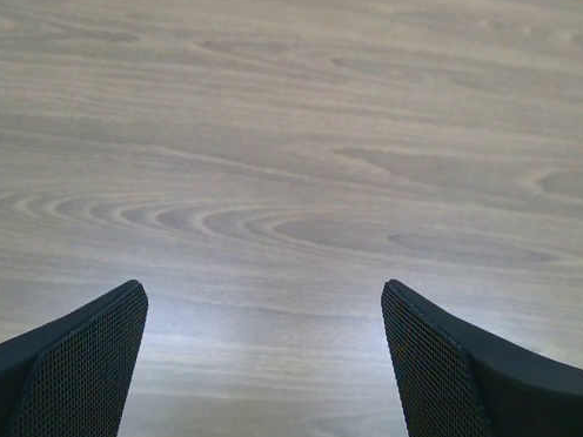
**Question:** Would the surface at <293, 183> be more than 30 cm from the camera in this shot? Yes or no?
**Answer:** Yes.

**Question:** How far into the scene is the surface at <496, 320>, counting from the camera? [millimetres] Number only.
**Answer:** 376

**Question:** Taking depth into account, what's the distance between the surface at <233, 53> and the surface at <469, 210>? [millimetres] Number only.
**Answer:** 253

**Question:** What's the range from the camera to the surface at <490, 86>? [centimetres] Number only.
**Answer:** 45.3

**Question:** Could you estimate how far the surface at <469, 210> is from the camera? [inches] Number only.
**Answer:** 15.9

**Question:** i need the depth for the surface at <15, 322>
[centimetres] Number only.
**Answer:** 31.9

